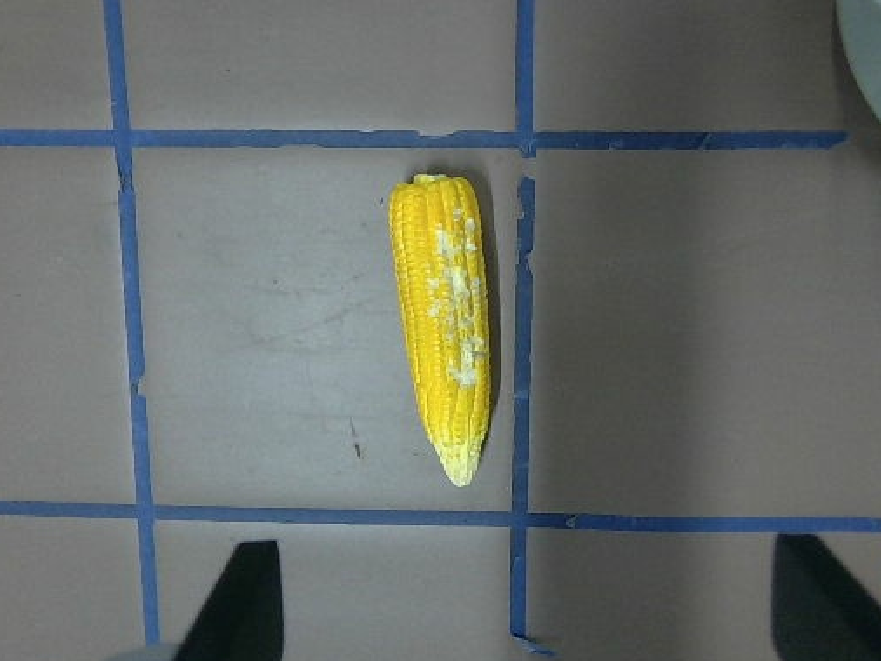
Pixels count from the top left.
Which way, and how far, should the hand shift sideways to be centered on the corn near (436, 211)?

Left: 2.5 centimeters.

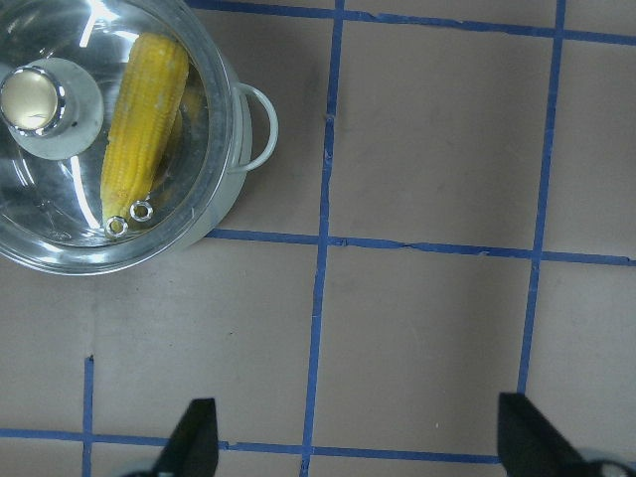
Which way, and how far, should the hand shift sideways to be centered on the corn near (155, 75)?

Left: 15.4 centimeters.

